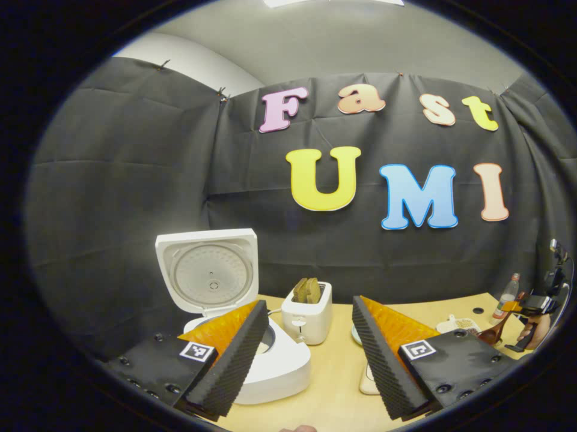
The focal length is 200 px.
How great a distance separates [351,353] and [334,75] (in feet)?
5.019

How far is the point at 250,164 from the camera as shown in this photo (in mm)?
1016

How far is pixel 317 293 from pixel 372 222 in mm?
425

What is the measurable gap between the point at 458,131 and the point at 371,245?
0.783 m

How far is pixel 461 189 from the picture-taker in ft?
1.875

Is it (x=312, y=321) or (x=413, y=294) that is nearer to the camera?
(x=312, y=321)

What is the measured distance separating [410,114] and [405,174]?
0.377 m

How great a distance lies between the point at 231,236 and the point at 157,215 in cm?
63.5

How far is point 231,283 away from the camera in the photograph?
479 millimetres

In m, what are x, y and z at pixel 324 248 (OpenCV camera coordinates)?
(0.166, 0.174, 0.872)

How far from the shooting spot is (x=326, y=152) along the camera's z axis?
0.871 meters

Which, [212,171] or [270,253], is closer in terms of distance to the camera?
[270,253]

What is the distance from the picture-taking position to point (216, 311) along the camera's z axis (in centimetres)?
46.1

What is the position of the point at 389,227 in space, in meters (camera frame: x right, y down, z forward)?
(0.435, 0.057, 0.749)

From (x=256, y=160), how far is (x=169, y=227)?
24.32 inches

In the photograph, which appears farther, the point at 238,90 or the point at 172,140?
the point at 238,90

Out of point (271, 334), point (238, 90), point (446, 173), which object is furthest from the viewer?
point (238, 90)

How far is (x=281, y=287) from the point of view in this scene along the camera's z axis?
95.8 centimetres

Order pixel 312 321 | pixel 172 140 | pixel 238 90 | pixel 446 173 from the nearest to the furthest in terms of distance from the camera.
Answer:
pixel 312 321 → pixel 446 173 → pixel 172 140 → pixel 238 90

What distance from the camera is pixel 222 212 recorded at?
1063mm

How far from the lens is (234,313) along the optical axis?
4.64 inches

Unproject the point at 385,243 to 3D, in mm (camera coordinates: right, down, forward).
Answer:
(425, 137, 759)

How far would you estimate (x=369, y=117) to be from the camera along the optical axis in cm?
77.0
